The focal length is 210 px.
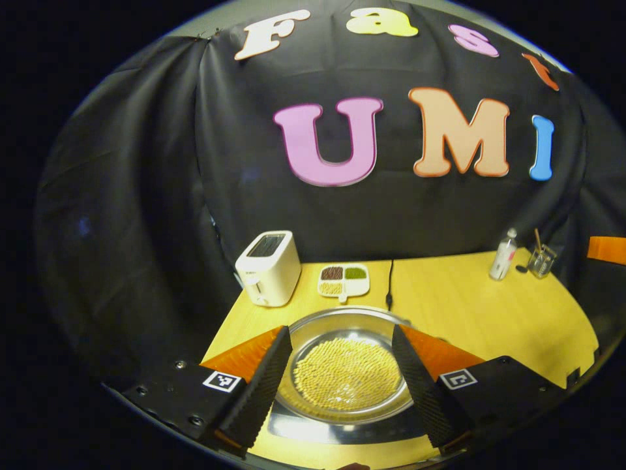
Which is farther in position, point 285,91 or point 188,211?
point 188,211

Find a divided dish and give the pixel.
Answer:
(344,279)

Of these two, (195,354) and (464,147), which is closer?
(464,147)

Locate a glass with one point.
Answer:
(541, 260)

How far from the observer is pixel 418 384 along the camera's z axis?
0.07 meters

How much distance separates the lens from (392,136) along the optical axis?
0.47 metres

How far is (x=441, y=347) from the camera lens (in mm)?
90

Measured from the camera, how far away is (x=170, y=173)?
569mm

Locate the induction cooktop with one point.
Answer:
[340,432]

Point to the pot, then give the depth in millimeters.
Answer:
(346, 369), 306 millimeters

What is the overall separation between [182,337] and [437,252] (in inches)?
39.22

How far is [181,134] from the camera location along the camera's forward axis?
1.851ft

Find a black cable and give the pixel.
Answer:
(389,284)

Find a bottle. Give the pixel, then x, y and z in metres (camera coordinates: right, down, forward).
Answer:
(503, 256), at (0.542, 0.068, 0.412)

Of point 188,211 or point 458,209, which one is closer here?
point 458,209

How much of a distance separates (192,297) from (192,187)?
465 mm

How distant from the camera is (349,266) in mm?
672

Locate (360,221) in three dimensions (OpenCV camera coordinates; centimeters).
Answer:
(14.4, -4.7, 62.4)

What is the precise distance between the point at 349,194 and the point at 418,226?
243 millimetres

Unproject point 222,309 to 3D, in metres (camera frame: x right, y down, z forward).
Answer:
(-0.416, 0.370, 0.824)

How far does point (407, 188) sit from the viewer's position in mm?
536

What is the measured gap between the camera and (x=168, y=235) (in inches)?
23.21
